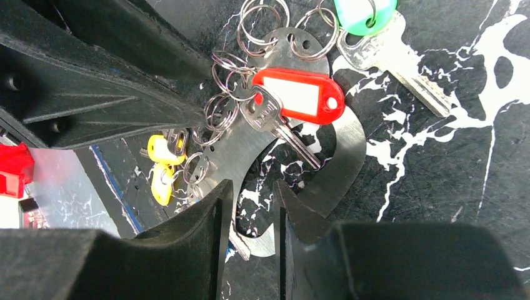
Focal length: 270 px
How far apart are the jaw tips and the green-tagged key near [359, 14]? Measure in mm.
95

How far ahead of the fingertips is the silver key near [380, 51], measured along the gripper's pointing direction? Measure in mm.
17

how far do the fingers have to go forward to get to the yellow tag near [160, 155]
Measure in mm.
55

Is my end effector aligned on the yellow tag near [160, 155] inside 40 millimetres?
no

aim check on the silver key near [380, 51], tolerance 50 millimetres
no

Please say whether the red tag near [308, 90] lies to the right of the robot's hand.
yes

